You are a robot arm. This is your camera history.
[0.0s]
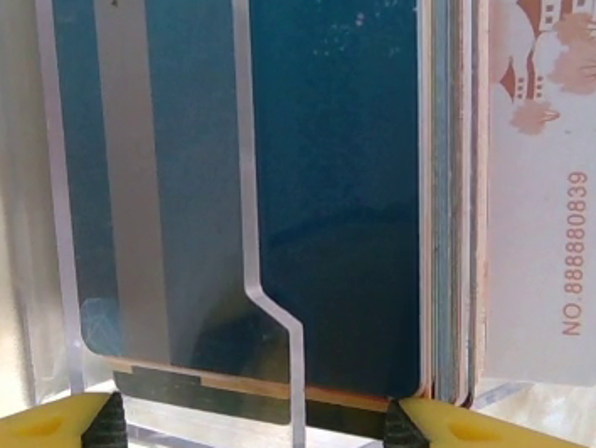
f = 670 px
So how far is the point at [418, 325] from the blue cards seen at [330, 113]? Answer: They're about 29 mm apart.
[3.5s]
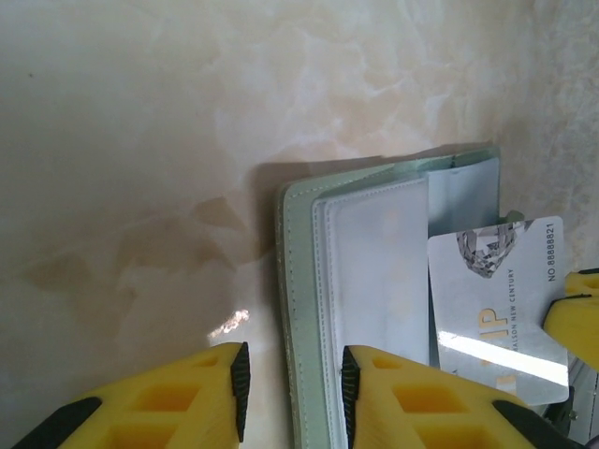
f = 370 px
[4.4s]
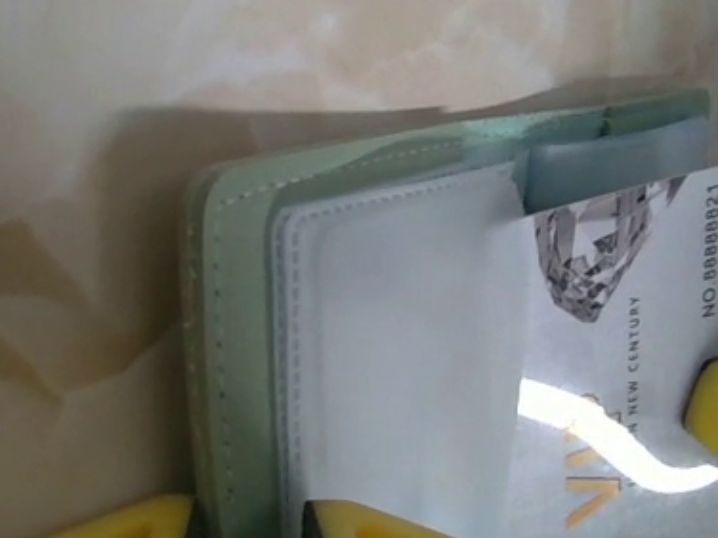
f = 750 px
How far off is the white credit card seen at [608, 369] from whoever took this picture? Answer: Roughly 138 mm from the viewpoint.
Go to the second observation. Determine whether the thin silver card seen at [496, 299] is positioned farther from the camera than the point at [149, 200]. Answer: yes
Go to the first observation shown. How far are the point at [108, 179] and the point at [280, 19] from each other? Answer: Just about 35 mm.
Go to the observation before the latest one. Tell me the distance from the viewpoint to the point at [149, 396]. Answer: 69 mm, roughly.
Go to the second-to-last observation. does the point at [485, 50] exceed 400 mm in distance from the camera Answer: no
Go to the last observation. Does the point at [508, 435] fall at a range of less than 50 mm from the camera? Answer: no
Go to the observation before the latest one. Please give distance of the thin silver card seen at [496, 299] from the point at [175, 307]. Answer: They're about 131 mm apart.
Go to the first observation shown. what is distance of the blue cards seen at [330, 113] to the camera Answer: Looks like 83 mm.
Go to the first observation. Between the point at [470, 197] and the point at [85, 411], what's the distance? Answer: That's roughly 59 mm.
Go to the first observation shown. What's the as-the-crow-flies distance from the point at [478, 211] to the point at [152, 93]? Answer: Looks like 50 mm.
